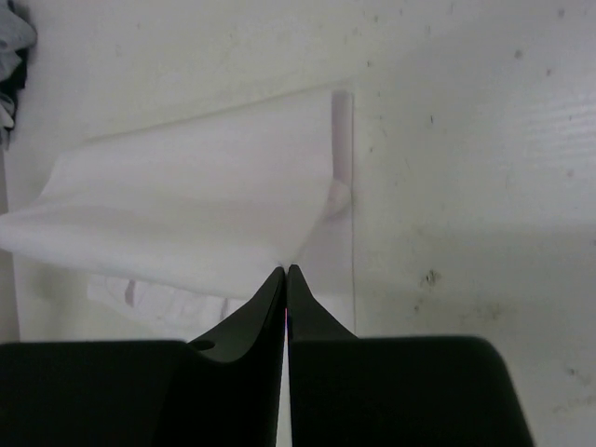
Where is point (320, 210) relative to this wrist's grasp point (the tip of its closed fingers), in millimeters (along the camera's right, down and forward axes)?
(17, -29, 67)

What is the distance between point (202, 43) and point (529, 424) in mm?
316

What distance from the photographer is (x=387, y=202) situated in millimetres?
197

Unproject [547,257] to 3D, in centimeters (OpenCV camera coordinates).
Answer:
(10.5, 1.3, 15.4)

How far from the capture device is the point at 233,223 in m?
0.24

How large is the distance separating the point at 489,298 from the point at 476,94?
95 millimetres

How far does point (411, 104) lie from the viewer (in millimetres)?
186

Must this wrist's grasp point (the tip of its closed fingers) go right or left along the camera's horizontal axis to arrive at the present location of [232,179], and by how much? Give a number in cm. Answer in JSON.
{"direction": "left", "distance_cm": 4.2}

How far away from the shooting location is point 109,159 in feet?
1.13

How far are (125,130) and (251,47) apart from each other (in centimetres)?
18.3

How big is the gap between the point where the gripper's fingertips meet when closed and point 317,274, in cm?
8.2

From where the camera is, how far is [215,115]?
0.28m

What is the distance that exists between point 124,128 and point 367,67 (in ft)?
0.89

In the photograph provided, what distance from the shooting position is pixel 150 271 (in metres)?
0.24

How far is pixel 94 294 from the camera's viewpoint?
0.43 m

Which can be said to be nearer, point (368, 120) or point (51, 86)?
point (368, 120)

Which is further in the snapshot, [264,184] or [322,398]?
[264,184]

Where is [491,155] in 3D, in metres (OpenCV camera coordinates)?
(0.087, -0.033, 0.165)

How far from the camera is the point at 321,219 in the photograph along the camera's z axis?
0.717ft

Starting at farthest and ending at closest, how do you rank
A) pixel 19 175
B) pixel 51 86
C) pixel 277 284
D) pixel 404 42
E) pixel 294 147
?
1. pixel 19 175
2. pixel 51 86
3. pixel 294 147
4. pixel 404 42
5. pixel 277 284

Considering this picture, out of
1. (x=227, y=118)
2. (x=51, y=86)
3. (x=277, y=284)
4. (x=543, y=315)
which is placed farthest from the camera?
(x=51, y=86)

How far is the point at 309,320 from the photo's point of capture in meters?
0.09

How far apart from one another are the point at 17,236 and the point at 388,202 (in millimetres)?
318

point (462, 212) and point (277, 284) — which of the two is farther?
point (462, 212)

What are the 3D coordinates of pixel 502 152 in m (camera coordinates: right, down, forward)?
(0.090, -0.033, 0.162)

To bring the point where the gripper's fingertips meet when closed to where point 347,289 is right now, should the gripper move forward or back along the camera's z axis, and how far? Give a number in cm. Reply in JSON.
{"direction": "forward", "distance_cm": 6.7}

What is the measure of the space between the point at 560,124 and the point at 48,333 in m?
0.65
